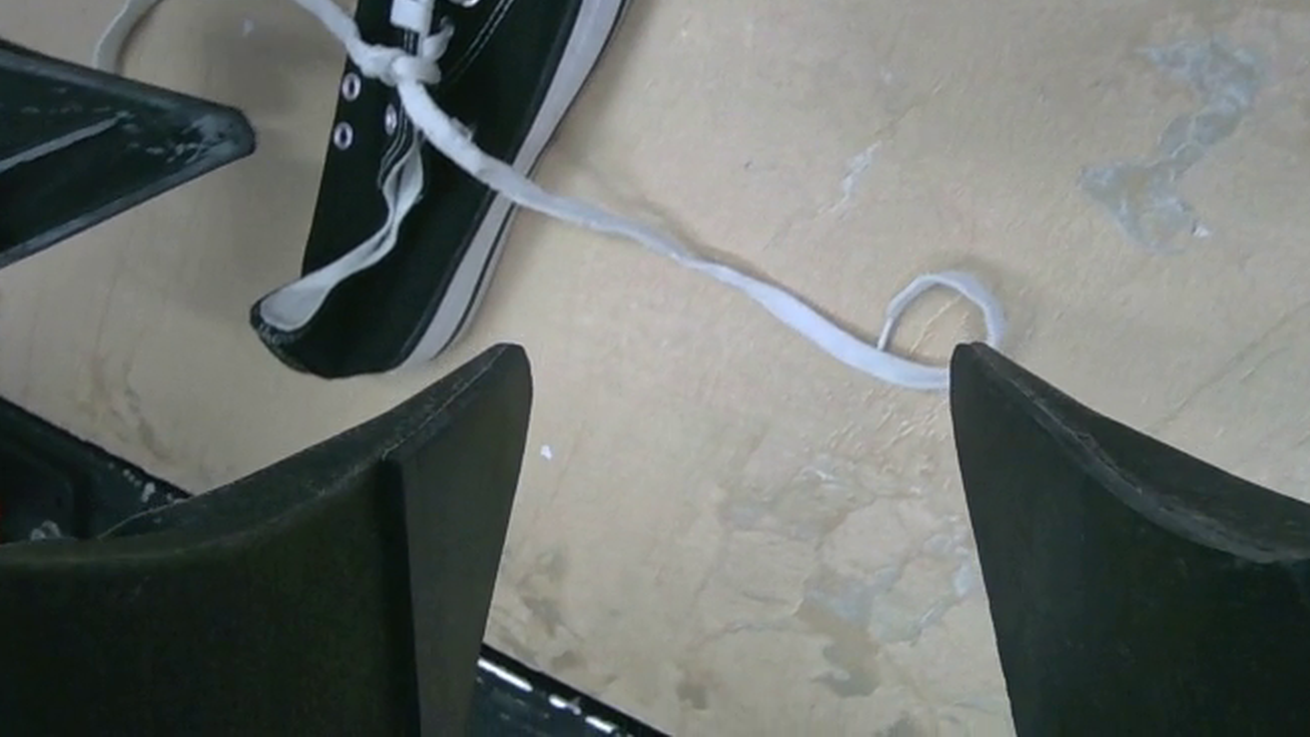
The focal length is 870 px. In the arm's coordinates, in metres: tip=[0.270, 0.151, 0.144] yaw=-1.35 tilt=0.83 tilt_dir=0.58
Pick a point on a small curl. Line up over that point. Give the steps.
Small curl: pixel (942, 307)
Where the gripper would land: (893, 264)
Offset right in the picture ≈ 0.017 m
Offset up in the picture ≈ -0.013 m
Picture right, in the arm's axes = (cos(yaw), sin(yaw)) = (cos(-1.35), sin(-1.35)) = (0.219, -0.976)
Picture up, in the arm's axes = (-sin(yaw), cos(yaw)) = (0.976, 0.219)
Move = offset right × picture right + offset up × picture up = 0.017 × (0.219, -0.976) + (-0.013) × (0.976, 0.219) = (-0.009, -0.019) m
Goal = tip + move = (0.270, 0.151) + (-0.009, -0.019) = (0.261, 0.132) m
Distance to move = √((-0.009)² + (-0.019)²) = 0.021 m
Lined up to begin with (within 0.02 m)? 0.021 ≥ 0.02, so no
